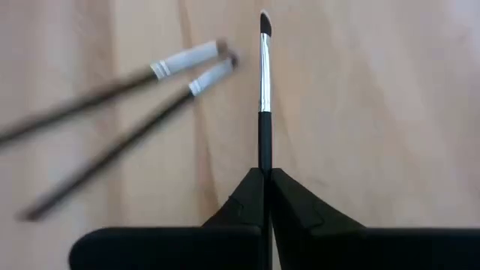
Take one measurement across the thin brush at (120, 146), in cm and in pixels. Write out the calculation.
Actual span ~ 13.7 cm
Edge pixels: (24, 220), (236, 58)
Span in the image = sqrt((236 - 24)**2 + (220 - 58)**2) = 267 px
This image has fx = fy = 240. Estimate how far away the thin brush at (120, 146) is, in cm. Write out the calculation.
Depth = focal length * actual span / span in the image = 240 * 13.7 / 267 = 12.3 cm
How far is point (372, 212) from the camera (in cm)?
12.3
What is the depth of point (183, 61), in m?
0.14
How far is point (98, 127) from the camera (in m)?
0.13
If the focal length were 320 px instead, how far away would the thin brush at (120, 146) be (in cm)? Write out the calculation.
Depth = focal length * actual span / span in the image = 320 * 13.7 / 267 = 16.4 cm
